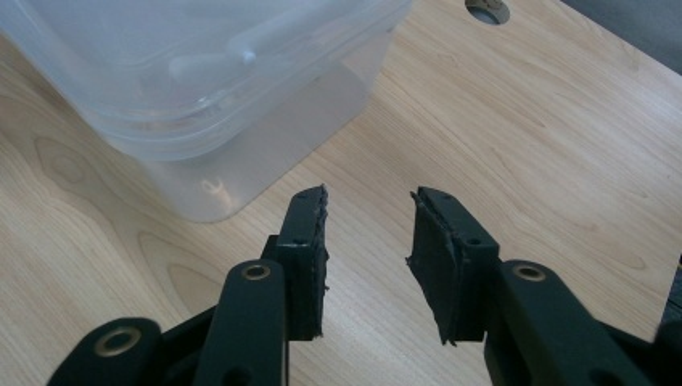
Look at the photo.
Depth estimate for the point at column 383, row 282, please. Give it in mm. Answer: ~221 millimetres.
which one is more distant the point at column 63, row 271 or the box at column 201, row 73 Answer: The point at column 63, row 271.
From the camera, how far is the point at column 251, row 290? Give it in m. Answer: ~0.064 metres.
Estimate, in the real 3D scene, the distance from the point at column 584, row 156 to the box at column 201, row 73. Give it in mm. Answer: ~306 millimetres.
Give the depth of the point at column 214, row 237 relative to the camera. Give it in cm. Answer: ~21.6 centimetres.
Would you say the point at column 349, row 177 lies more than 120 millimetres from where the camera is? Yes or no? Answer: Yes.
